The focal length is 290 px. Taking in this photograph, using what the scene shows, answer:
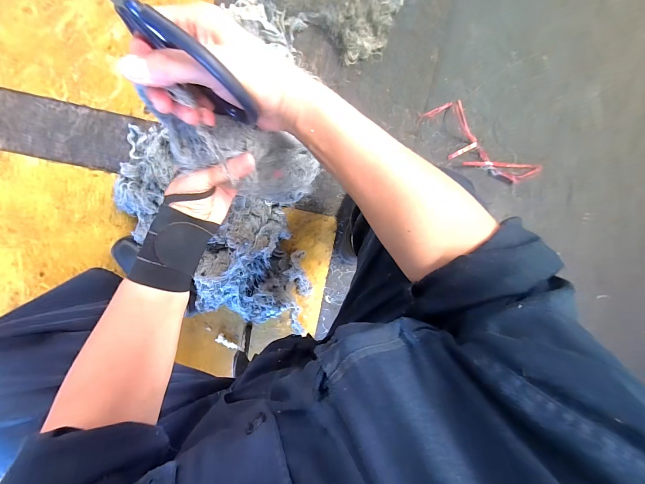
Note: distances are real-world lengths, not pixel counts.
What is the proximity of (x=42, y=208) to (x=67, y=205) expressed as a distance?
6.6 centimetres

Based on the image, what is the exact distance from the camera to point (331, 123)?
0.227 metres

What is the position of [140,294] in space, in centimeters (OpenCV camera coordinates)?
(-17.4, 5.0, 27.5)

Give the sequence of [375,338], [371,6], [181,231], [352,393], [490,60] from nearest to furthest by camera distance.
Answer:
[352,393], [375,338], [181,231], [371,6], [490,60]

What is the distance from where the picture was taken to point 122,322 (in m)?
0.264

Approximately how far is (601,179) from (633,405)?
0.939 meters

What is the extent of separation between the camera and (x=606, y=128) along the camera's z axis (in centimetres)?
78.9

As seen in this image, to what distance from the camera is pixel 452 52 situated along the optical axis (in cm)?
75.5

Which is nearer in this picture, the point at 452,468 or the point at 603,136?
the point at 452,468

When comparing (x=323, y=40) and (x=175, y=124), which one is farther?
(x=323, y=40)

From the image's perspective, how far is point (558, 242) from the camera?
824 millimetres

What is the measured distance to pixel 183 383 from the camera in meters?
0.426

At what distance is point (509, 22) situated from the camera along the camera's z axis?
768 mm

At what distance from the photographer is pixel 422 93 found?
2.492 feet

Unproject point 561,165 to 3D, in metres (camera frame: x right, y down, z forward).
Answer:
(0.661, -0.213, 0.797)

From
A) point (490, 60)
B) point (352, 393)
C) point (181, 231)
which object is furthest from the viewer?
point (490, 60)

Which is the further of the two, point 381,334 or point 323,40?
point 323,40

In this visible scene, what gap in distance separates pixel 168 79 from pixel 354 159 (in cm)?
14.3

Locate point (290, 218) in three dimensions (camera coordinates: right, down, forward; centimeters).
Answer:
(-8.4, -6.3, 76.5)

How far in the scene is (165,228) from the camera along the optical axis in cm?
28.8

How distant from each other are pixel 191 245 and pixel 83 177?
651 mm

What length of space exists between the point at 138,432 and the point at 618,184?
45.08 inches

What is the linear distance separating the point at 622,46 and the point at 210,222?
121.4 centimetres
